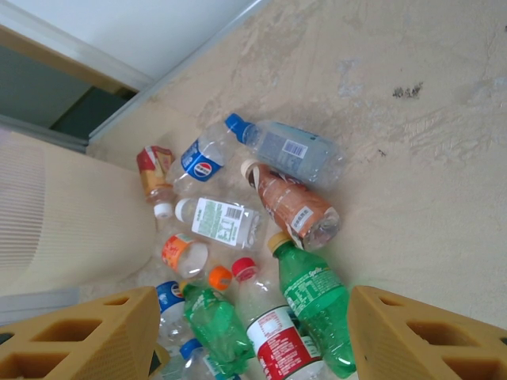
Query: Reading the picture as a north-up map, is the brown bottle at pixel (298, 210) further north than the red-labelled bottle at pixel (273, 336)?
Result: yes
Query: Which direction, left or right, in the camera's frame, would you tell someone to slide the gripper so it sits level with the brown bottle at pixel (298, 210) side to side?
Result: right
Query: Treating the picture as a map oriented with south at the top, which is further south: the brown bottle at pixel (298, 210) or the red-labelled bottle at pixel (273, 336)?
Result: the brown bottle
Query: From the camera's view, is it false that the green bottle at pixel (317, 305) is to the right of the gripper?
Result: no
